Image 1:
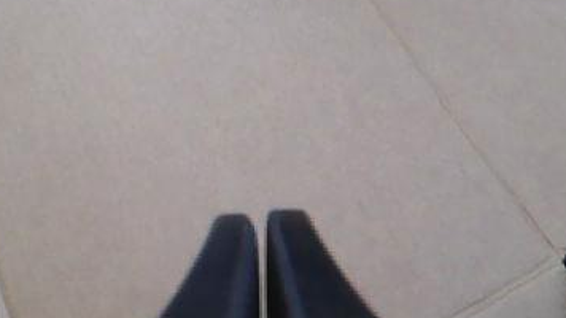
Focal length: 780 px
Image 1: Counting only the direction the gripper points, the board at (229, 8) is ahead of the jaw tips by 8.9 inches.
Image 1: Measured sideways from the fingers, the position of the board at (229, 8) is 0.4 inches to the left.
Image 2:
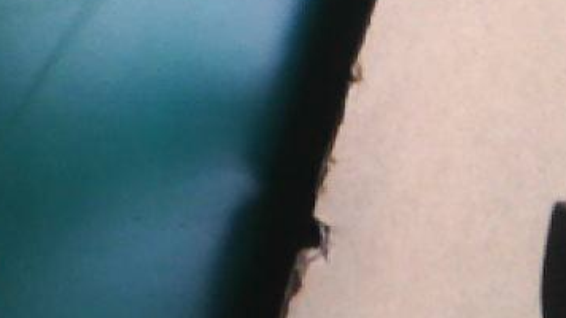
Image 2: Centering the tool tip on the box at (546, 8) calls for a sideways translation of 2.7 inches to the right.
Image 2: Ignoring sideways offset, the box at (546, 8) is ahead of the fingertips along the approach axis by 3.0 inches.
